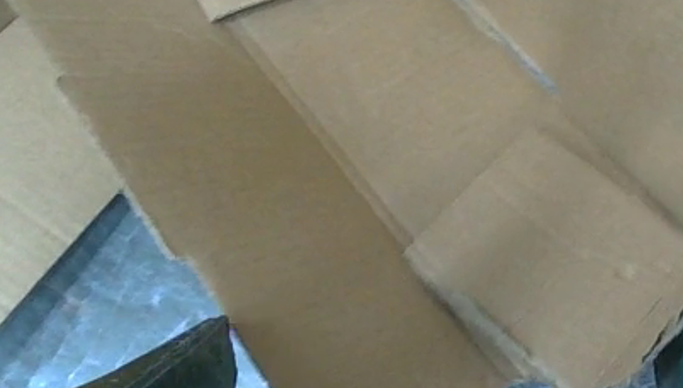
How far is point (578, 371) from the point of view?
14.5 cm

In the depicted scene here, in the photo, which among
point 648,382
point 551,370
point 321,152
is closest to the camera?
point 551,370

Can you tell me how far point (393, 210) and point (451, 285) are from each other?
0.029 meters

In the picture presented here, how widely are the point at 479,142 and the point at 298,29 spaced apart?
0.063 meters

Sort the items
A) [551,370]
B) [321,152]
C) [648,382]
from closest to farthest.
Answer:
1. [551,370]
2. [648,382]
3. [321,152]

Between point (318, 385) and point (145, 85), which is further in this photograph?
point (145, 85)

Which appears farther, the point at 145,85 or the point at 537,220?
the point at 145,85

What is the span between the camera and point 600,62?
16.6 centimetres

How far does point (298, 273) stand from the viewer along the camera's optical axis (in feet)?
0.557

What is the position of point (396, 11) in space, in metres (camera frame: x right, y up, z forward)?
(0.017, 0.052, 0.216)

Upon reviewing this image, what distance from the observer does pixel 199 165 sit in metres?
0.182

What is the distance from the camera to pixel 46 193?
0.238m

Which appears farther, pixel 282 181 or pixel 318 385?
pixel 282 181

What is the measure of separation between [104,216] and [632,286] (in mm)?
162

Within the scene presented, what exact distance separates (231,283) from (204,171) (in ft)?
0.104

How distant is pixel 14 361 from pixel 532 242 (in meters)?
0.158

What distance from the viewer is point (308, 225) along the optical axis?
0.180 meters

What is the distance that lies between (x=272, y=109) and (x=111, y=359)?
0.284 feet

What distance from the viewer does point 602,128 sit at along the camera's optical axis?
0.580 feet

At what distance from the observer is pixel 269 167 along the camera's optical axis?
18.8 cm

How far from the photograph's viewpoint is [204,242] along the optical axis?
168 mm

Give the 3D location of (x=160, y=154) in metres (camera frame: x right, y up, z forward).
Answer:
(-0.041, 0.009, 0.181)

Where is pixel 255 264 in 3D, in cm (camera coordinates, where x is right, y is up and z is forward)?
(-1.9, -1.6, 16.8)
